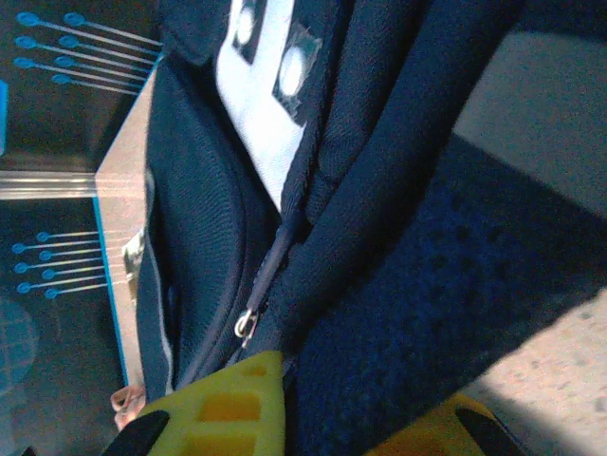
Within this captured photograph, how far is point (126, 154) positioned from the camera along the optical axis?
0.570 m

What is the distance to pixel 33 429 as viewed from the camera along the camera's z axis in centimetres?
61.9

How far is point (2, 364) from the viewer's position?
61.5 cm

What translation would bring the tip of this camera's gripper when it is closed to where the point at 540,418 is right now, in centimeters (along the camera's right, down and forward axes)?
(10.4, 4.9, 7.2)

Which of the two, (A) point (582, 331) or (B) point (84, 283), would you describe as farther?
(B) point (84, 283)

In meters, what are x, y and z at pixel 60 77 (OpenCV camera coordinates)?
(-0.313, -0.197, 0.470)

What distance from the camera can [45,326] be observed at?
0.663 metres

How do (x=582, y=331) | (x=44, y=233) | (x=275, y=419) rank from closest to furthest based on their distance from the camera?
1. (x=275, y=419)
2. (x=582, y=331)
3. (x=44, y=233)

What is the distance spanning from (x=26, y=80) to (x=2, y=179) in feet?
0.954

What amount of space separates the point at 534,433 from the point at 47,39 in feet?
1.812

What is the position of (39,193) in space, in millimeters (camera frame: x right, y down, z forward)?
(-510, -74, 706)

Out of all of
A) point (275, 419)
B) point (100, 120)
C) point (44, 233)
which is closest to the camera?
point (275, 419)

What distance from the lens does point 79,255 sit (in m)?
0.725

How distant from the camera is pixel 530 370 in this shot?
16.6cm

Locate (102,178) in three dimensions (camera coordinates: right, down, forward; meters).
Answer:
(-0.376, -0.100, 0.686)

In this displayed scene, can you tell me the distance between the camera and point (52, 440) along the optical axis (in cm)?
63.1

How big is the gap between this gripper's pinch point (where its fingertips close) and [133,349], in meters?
0.631

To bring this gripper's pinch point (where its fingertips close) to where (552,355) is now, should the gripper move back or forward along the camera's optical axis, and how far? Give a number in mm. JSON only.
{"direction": "forward", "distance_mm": 66}

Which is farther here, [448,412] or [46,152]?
[46,152]

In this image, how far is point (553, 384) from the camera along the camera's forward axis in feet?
0.525

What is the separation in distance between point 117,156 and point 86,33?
0.730 ft

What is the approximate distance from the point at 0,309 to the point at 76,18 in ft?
1.685

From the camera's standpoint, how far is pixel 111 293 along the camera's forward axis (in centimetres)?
74.2

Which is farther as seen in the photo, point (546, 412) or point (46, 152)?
point (46, 152)

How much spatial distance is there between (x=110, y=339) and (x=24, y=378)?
0.142 meters

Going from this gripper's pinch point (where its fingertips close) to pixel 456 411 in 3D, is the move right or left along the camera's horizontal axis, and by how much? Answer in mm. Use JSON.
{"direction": "right", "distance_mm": 24}

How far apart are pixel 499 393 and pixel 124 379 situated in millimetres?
732
